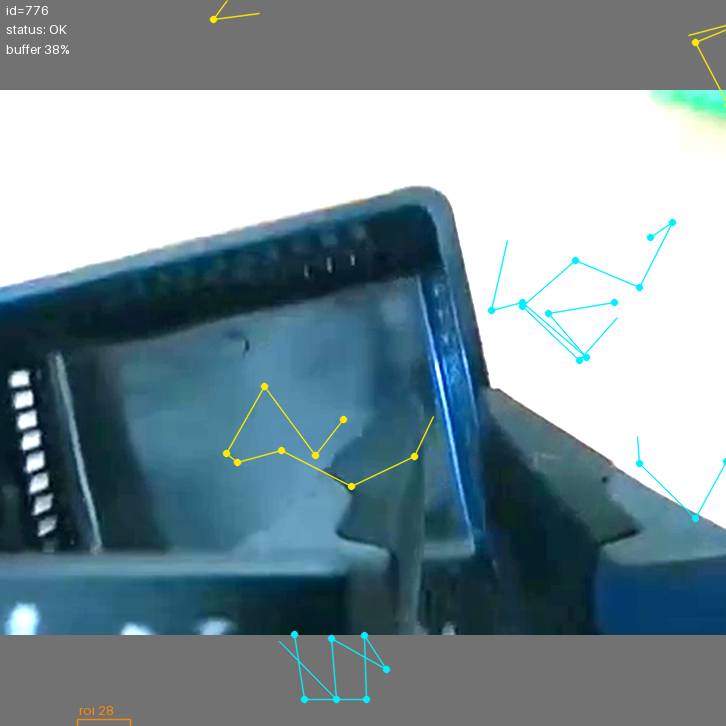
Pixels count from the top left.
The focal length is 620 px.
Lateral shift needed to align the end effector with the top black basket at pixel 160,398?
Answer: Left 92 mm.
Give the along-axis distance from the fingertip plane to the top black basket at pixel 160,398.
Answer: Approximately 97 mm.
